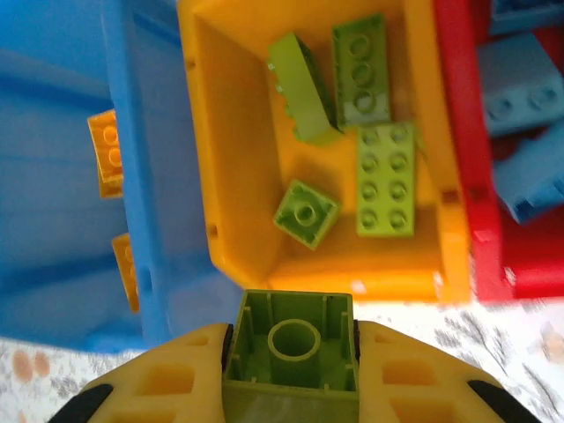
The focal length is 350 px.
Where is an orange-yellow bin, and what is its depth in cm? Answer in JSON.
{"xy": [251, 156], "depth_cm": 21.5}
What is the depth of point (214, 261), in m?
0.180
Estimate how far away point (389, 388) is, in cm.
6.3
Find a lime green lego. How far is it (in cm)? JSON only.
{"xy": [386, 145], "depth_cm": 19.4}
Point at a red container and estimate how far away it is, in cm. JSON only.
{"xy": [517, 259], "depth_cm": 15.4}
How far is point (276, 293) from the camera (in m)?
0.101
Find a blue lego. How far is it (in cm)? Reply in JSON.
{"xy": [522, 79], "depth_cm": 15.2}
